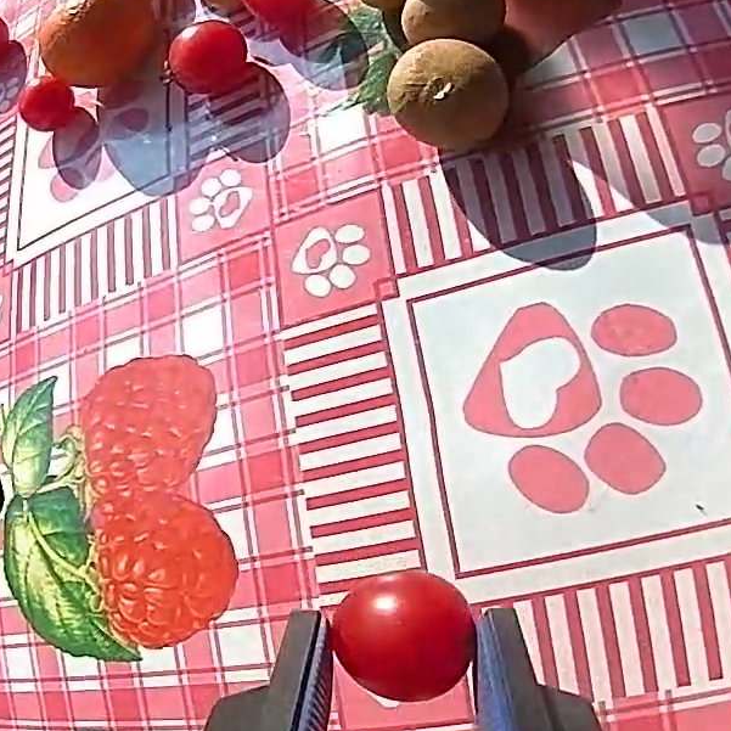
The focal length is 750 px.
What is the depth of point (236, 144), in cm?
19.3
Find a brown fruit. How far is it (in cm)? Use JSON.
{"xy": [453, 3], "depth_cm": 15.2}
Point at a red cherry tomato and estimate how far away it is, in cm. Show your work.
Position in the image: (405, 628)
Edges: (357, 586), (454, 684)
Size in pixels = sqrt((454 - 357)^2 + (684 - 586)^2) = 138 px
Real size: about 2.3 cm
Depth = focal length * real size / size in pixels = 750 * 2.3 / 138 = 12.5 cm
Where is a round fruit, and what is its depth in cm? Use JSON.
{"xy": [446, 90], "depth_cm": 14.8}
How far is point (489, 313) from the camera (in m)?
0.161
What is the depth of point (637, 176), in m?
0.152
